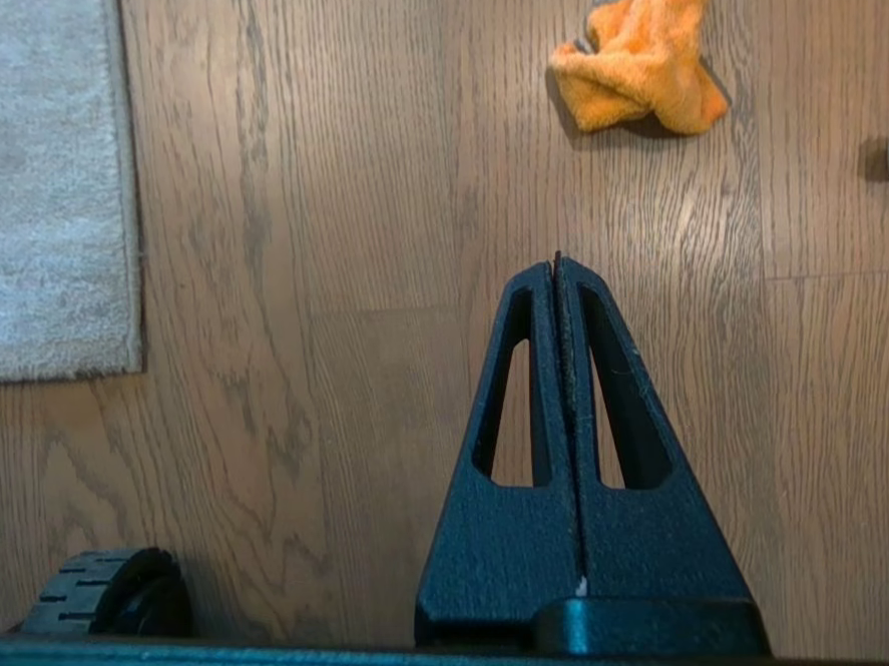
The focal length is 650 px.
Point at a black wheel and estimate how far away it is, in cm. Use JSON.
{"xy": [109, 590], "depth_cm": 45.7}
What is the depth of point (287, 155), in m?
0.534
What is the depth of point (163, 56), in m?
0.534
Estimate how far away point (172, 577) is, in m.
0.530
